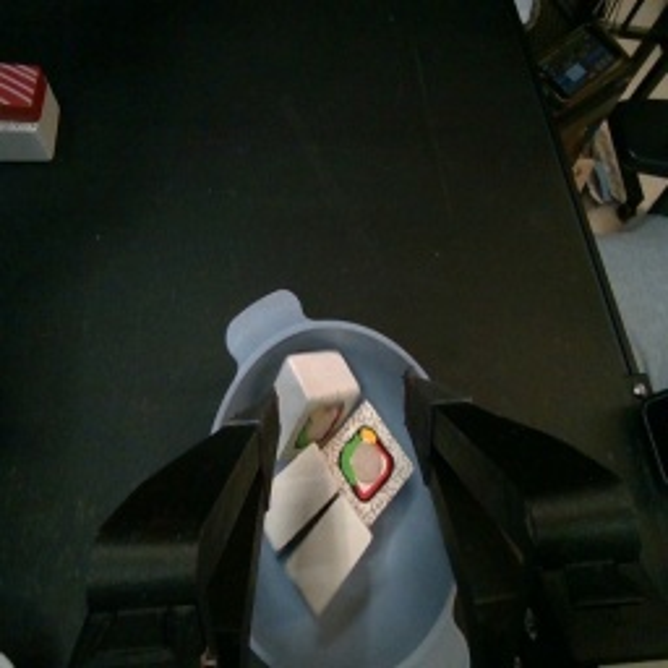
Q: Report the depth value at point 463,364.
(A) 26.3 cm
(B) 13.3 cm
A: A
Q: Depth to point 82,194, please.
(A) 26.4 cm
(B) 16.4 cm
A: A
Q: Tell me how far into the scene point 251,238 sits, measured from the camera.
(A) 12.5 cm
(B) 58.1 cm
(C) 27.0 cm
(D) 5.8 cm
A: C
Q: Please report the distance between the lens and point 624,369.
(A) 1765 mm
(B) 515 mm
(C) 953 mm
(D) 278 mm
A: D
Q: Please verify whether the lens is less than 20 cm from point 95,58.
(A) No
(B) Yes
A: A
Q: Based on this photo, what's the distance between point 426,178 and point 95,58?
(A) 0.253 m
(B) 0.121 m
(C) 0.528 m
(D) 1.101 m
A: A
